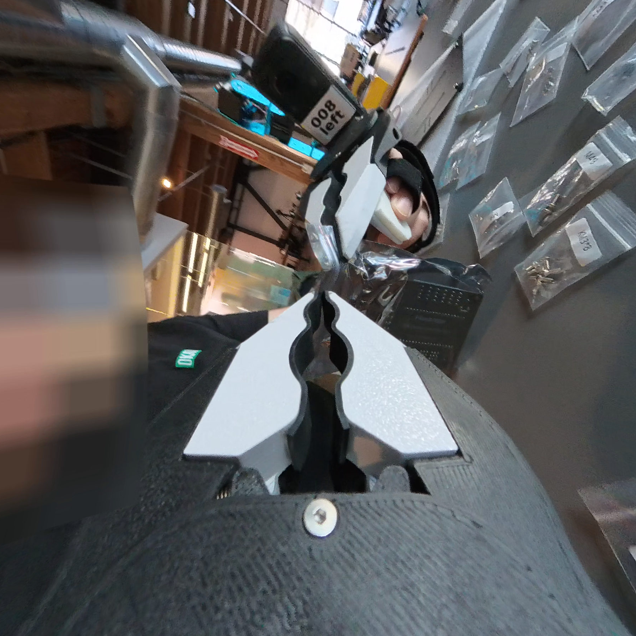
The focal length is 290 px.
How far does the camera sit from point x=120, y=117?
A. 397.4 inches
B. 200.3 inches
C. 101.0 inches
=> C.
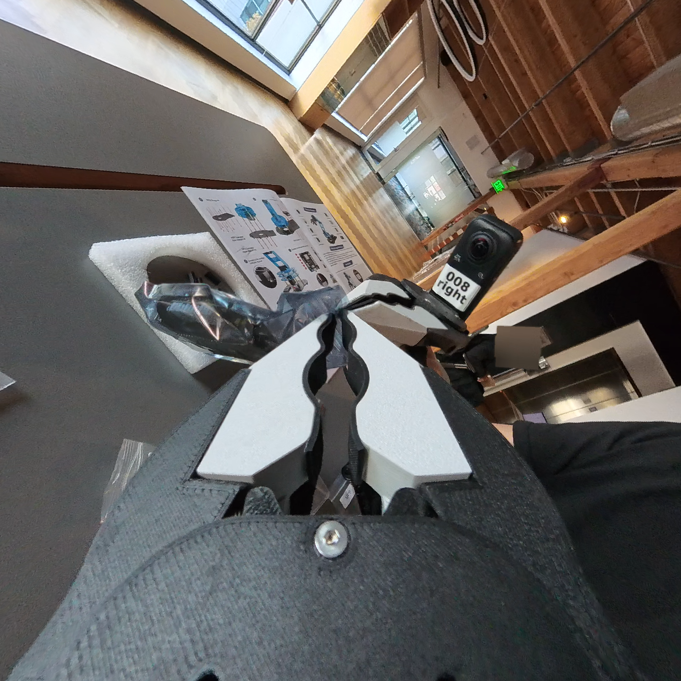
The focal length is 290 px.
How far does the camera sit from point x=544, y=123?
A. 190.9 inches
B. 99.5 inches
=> A.
